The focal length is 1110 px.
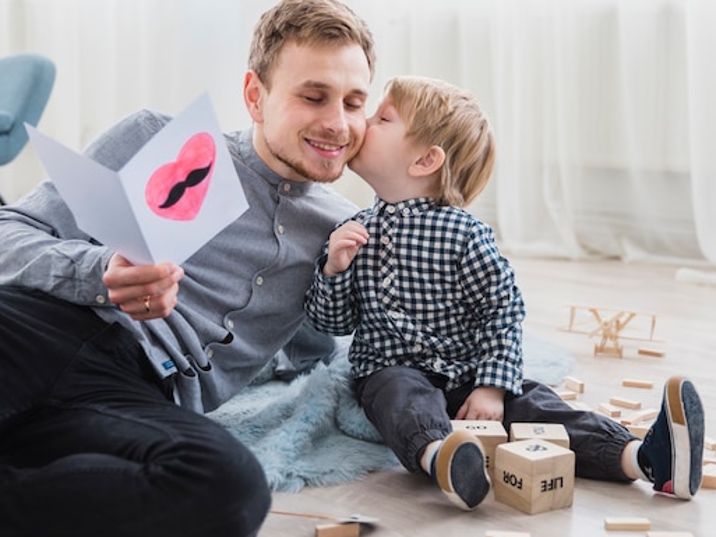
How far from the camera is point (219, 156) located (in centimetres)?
115

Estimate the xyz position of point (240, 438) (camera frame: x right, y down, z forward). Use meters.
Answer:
(-0.16, 0.23, 1.51)

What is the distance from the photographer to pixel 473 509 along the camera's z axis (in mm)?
1307

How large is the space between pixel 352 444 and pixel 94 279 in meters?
0.44

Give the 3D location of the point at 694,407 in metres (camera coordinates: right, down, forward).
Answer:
(0.39, 0.16, 1.28)

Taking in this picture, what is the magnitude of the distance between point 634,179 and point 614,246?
200mm

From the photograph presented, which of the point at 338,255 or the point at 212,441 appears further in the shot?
the point at 338,255

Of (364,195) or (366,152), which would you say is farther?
(364,195)

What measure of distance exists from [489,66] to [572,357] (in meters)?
1.42

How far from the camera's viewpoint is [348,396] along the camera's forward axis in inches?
62.5

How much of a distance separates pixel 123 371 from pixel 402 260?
16.5 inches

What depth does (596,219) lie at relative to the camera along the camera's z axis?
3.13 metres

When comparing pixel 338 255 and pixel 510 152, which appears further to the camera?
pixel 510 152

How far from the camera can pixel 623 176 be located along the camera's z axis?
10.1ft

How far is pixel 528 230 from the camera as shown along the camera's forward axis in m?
3.20

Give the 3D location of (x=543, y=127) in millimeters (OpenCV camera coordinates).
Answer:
(523, -398, 3141)

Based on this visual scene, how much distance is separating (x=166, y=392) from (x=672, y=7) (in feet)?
6.78

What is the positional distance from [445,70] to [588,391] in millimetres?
1674

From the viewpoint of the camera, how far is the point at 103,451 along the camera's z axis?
116cm

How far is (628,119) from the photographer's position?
2992 mm

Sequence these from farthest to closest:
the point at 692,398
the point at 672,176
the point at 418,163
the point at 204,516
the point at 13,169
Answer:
the point at 13,169 → the point at 672,176 → the point at 418,163 → the point at 692,398 → the point at 204,516

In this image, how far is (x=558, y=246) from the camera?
10.3 ft

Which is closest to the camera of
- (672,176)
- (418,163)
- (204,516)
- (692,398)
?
(204,516)
